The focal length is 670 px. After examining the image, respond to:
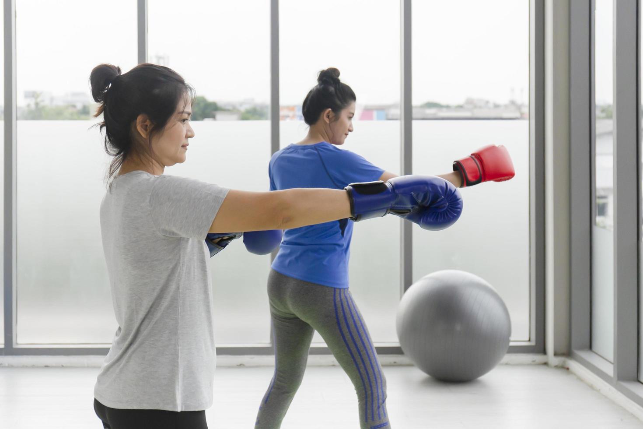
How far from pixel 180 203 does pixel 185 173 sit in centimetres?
286

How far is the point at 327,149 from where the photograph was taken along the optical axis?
6.85 ft

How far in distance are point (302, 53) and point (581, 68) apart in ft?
5.16

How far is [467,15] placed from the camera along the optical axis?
12.8ft

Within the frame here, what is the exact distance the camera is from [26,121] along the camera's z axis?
391 cm

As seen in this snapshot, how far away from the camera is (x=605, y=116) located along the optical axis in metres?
3.52

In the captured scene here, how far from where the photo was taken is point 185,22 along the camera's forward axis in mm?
3834

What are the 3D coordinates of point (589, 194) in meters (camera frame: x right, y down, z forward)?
(1.50, -0.11, 3.71)

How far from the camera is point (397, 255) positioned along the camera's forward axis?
393 cm

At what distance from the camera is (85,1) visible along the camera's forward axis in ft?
12.6

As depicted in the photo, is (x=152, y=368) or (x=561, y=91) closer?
(x=152, y=368)

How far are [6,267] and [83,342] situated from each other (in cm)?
62

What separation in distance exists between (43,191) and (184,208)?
3156mm

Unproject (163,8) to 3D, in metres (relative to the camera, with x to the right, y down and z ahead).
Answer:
(-0.91, -1.18, 3.83)

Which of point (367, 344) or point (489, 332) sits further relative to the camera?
point (489, 332)

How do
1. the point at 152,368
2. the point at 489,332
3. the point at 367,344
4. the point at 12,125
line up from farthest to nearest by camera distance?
the point at 12,125, the point at 489,332, the point at 367,344, the point at 152,368

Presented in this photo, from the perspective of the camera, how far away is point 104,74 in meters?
1.23

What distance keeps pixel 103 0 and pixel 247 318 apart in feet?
6.65

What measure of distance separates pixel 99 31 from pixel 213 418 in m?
2.30

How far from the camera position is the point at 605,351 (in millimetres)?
3533

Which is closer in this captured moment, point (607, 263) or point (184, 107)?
point (184, 107)

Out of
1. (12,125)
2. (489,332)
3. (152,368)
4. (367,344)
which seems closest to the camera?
(152,368)

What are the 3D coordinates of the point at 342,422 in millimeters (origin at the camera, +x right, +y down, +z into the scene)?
(94, 919, 2949)
